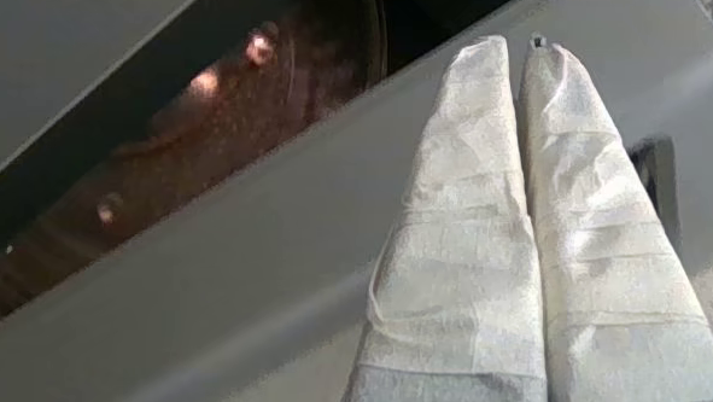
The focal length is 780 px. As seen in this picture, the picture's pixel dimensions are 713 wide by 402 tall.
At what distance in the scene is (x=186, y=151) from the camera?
443mm

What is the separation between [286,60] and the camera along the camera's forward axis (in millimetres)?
423

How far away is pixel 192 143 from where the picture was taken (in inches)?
17.41

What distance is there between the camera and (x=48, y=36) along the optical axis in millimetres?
184

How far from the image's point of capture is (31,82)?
0.604 feet

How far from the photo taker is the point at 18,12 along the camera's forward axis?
18.9 centimetres

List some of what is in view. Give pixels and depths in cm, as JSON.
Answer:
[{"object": "round turntable", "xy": [228, 97], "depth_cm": 43.4}]

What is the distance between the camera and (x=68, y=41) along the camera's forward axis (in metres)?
0.181

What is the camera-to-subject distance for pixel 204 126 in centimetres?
44.0
